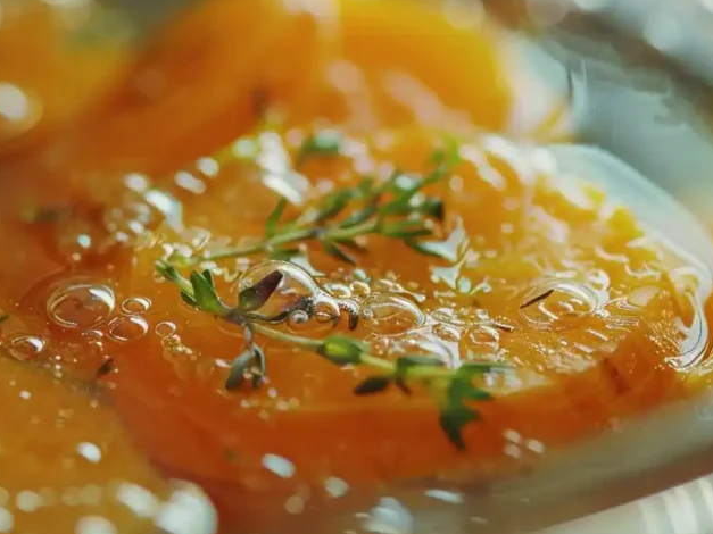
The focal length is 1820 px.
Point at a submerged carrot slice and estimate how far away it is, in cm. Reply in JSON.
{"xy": [446, 309], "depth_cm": 14.5}
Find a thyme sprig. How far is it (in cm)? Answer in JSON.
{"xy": [340, 240], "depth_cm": 15.0}
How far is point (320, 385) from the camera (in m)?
0.133
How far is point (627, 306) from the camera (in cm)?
14.6
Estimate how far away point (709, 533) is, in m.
0.111
